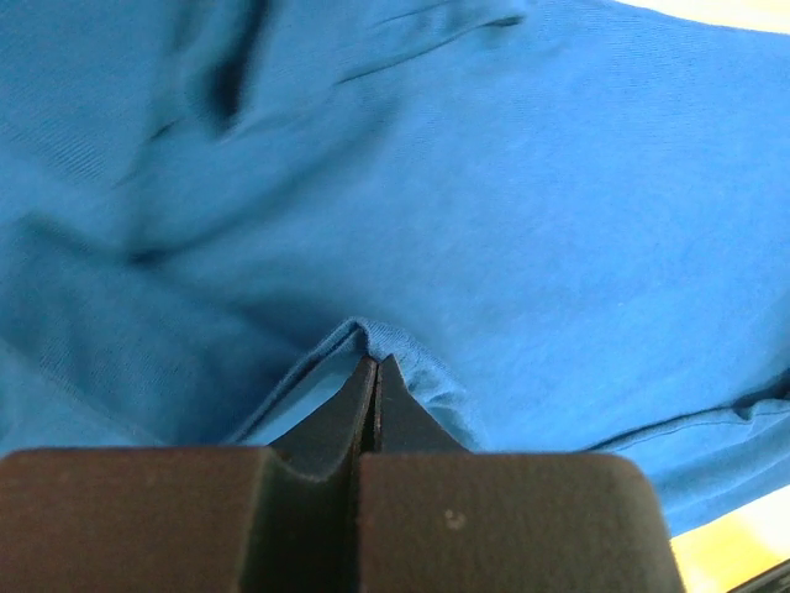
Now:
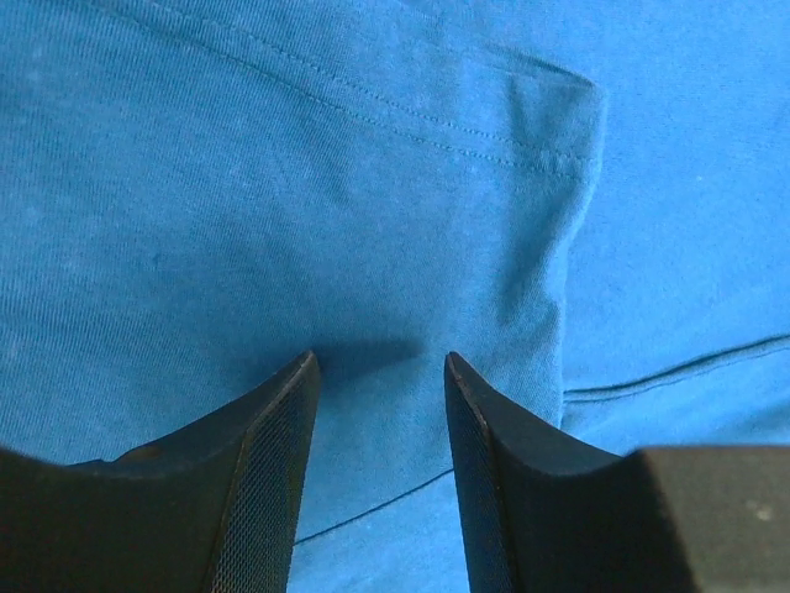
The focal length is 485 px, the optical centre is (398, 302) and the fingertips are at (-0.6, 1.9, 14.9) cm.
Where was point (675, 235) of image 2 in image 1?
[600, 344]
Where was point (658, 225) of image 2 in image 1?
[589, 337]
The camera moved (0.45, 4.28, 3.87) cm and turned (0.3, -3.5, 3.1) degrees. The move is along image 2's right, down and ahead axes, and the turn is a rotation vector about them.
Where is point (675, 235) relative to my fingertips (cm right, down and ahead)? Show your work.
In image 1: (600, 344)
Lens distortion: small
With the camera's turn undone = (600, 344) rotated by (-0.3, 3.5, -3.1) degrees = (638, 336)
Parallax in y = 336 - 235 = 101 px
Pixels from centre = 336 - 302 = 34 px
Depth = (focal length × move down - pixels from centre × move ahead) / parallax = (485 × 4.28 - 34 × 3.87) / 101 = (2075.8 - 131.58) / 101 = 1944.22 / 101 = 19.2 cm
Right of the camera ≈ 11.1 cm
Down from the camera ≈ -2.7 cm
From the fingertips = (right, down, depth) - fingertips = (11.1, -2.7, 19.2) - (-0.6, 1.9, 14.9) = (11.7, -4.6, 4.3) cm
If I closed now, would that point be between the fingertips? no
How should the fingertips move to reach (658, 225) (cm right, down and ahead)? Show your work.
In image 1: (589, 337)
Lens distortion: small
With the camera's turn undone = (589, 337) rotated by (-0.3, 3.5, -3.1) degrees = (626, 329)
Parallax in y = 329 - 225 = 104 px
Pixels from centre = 329 - 302 = 27 px
Depth = (focal length × move down - pixels from centre × move ahead) / parallax = (485 × 4.28 - 27 × 3.87) / 104 = (2075.8 - 104.49) / 104 = 1971.31 / 104 = 19.0 cm
Right of the camera = (x - centre x) × depth / focal length = (658 - 398) × 19.0 / 485 = 10.2 cm
Down from the camera = (y - centre y) × depth / focal length = (225 - 302) × 19.0 / 485 = -3.0 cm
From the fingertips = (right, down, depth) - fingertips = (10.2, -3.0, 19.0) - (-0.6, 1.9, 14.9) = (10.8, -4.9, 4.1) cm
If I closed now, would that point be between the fingertips? no
